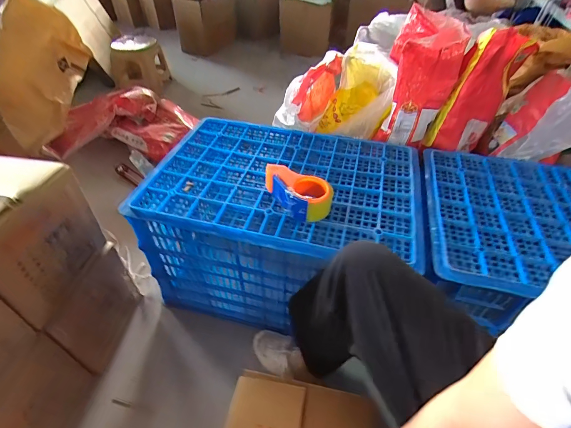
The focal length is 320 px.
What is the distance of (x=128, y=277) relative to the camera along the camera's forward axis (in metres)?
0.893

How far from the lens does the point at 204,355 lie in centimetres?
88.1

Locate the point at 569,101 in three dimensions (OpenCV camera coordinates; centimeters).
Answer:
(66.6, -26.3, 75.3)

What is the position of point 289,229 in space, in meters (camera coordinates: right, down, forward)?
(0.009, 0.034, 0.696)

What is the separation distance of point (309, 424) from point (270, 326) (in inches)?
16.36

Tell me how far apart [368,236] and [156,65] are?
1994mm

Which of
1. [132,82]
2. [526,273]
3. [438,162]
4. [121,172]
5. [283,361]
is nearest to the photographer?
[526,273]

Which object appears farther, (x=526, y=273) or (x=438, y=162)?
(x=438, y=162)

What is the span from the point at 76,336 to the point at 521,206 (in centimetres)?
109.8

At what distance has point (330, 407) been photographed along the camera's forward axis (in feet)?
1.740

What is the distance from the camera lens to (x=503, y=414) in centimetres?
29.3

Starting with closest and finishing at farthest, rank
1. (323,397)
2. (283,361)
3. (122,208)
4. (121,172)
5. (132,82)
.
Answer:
(323,397) → (122,208) → (283,361) → (121,172) → (132,82)

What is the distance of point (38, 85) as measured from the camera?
1508mm

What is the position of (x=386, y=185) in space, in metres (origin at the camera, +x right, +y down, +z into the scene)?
(0.253, -0.071, 0.808)

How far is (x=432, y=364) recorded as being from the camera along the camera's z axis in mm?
479

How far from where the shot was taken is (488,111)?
91.0 cm

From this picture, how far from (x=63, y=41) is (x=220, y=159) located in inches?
55.81

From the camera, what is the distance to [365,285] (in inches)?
19.47

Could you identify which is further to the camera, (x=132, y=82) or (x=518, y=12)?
(x=132, y=82)

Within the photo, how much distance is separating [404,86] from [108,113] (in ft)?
4.469

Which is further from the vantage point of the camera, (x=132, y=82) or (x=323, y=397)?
(x=132, y=82)

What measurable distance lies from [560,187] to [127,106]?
165.8 cm

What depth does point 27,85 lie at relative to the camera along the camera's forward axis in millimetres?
1463
